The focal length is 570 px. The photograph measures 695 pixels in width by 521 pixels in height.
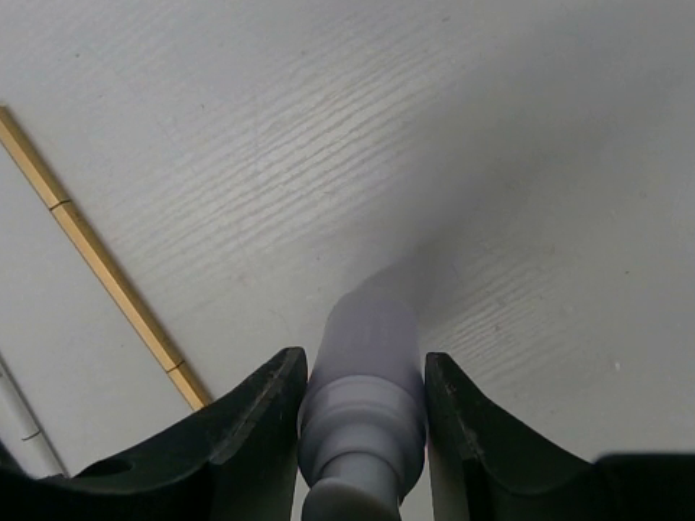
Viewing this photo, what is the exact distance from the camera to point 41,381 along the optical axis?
0.233 metres

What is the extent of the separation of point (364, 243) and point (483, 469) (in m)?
0.142

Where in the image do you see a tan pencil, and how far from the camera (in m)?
[83, 240], 0.214 m

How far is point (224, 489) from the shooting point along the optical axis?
7.4cm

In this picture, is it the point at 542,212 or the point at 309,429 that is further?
the point at 542,212

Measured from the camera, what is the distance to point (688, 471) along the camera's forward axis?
0.103ft

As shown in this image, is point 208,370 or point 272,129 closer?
point 272,129

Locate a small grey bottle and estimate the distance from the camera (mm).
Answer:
(361,419), 110 mm

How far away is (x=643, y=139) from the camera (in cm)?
18.7

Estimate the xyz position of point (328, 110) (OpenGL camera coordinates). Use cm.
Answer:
(-0.6, 5.1, -19.8)

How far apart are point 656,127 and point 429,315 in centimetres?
10.1

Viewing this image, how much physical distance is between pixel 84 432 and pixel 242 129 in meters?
0.141

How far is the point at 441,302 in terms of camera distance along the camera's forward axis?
207 mm

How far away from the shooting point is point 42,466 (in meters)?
0.241

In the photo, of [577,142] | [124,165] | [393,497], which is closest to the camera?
[393,497]

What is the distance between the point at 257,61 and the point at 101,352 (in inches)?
4.99

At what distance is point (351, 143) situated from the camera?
0.654 ft

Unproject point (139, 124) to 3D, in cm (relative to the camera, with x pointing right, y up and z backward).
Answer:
(-7.3, 4.7, -20.7)

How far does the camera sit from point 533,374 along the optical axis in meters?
0.209
